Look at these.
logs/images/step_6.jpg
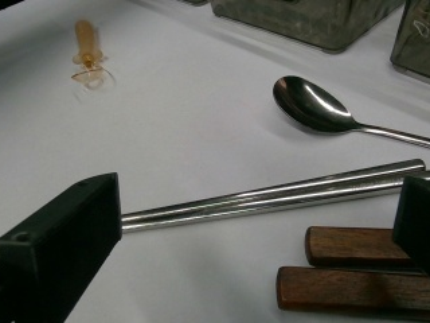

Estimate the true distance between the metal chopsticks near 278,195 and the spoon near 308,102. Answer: 2.3 in
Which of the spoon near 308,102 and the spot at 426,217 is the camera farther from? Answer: It's the spoon near 308,102.
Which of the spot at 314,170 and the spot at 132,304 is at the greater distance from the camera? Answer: It would be the spot at 314,170.
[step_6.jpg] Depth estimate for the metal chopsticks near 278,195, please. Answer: Roughly 5.6 in from the viewpoint.
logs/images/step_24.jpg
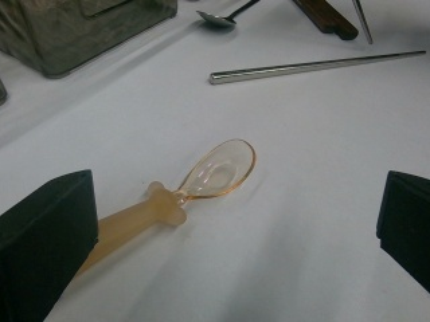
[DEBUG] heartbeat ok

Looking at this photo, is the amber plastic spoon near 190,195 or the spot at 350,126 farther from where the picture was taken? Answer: The spot at 350,126.
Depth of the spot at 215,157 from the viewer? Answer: Depth: 7.1 in.
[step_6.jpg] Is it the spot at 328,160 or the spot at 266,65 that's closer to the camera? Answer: It looks like the spot at 328,160 is nearer.
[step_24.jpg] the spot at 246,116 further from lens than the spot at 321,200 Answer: Yes.
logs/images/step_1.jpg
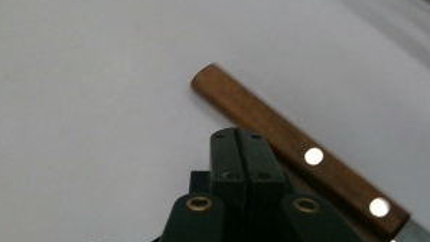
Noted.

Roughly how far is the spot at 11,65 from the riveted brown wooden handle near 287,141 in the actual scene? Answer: Estimated: 5.9 in.
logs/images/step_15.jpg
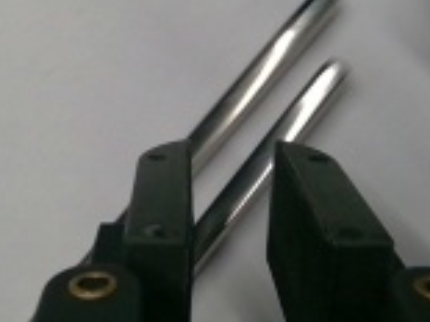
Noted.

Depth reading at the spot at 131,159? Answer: Approximately 5.6 in.
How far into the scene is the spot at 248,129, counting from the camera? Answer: Estimated at 5.6 in.
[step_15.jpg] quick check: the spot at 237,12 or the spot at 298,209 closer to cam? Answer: The nearer one is the spot at 298,209.
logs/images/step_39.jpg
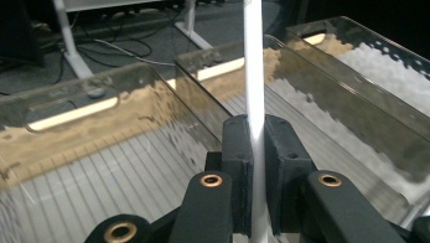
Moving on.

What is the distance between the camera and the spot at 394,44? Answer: It's 16.2 in away.
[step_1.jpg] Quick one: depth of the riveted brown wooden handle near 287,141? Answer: Somewhere near 4.0 in.
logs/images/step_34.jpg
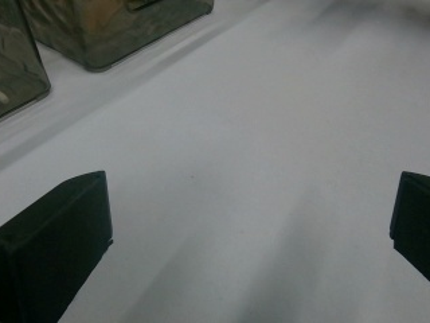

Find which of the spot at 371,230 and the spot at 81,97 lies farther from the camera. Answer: The spot at 81,97 is the more distant one.
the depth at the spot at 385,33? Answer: Approximately 12.0 in.
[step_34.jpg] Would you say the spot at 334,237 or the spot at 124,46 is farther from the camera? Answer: The spot at 124,46 lies farther out.
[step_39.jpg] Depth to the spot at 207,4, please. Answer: Its depth is about 87.8 in.
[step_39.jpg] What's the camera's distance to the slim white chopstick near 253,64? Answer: About 4.1 in.
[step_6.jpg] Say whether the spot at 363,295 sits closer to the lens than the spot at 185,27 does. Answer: Yes.
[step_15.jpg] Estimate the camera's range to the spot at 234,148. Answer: Close to 5.6 in.
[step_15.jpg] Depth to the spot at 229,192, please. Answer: Roughly 5.4 in.
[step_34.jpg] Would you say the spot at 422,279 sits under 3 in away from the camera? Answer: No.
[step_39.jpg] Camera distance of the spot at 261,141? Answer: I'd estimate 3.8 in.
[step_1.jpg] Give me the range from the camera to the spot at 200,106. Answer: Around 5.6 in.
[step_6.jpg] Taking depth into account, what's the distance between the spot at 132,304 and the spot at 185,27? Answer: ~10.0 in
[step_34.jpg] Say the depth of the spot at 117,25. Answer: 7.8 in from the camera.
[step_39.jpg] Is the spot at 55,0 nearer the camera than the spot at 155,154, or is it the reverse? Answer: The spot at 155,154 is in front.
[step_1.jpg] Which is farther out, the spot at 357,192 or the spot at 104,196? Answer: The spot at 104,196, it's more distant.
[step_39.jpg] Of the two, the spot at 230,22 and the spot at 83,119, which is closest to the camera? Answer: Pretty sure it's the spot at 83,119.
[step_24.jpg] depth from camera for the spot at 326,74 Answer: It's 10.1 in away.
